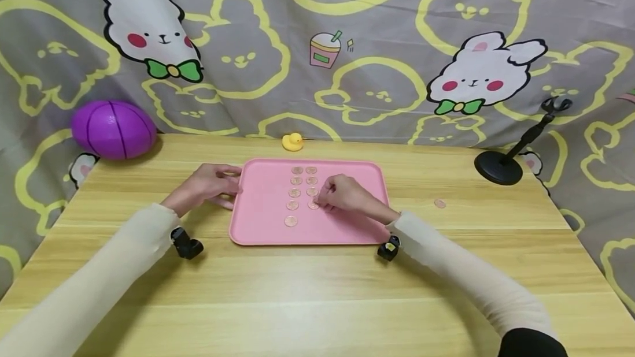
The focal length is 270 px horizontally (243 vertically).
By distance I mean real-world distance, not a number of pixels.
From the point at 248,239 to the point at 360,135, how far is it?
37.8 centimetres

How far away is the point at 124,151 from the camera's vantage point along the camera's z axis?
53.6 centimetres

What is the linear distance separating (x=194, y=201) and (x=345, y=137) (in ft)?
1.263

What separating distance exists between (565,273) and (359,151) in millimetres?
491

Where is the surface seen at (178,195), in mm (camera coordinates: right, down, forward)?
(-206, 28, 416)

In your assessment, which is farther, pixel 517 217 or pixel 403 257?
pixel 517 217

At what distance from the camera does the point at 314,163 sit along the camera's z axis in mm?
624

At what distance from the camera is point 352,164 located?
0.625 m

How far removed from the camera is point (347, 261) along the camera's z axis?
47.4 centimetres

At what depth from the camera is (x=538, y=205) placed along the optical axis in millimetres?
580

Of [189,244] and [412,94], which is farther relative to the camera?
[412,94]

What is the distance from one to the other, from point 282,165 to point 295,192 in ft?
0.279

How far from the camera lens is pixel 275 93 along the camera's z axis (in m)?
0.564

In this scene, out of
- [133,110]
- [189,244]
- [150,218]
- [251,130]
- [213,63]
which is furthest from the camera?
[251,130]

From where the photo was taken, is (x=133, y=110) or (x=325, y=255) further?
(x=133, y=110)

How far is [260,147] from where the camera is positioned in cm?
64.0

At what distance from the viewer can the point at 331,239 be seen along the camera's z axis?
496mm

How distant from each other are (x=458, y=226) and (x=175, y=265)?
0.530m

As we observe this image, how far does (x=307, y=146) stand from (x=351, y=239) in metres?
0.285

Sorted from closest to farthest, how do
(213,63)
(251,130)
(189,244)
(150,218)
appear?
(150,218), (189,244), (213,63), (251,130)

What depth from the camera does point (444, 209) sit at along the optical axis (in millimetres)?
555

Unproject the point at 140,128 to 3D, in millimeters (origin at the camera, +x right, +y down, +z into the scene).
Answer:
(-336, -106, 541)

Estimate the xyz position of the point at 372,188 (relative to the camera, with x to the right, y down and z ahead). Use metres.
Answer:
(0.119, 0.023, 0.570)
